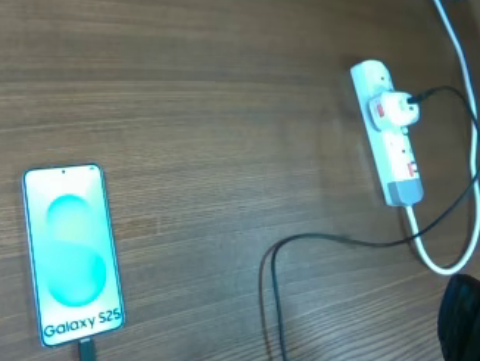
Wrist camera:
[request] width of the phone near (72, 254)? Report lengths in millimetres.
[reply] Approximately 68 millimetres
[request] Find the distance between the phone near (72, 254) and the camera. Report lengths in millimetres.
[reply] Approximately 404 millimetres
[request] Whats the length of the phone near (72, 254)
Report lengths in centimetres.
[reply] Approximately 14.3 centimetres
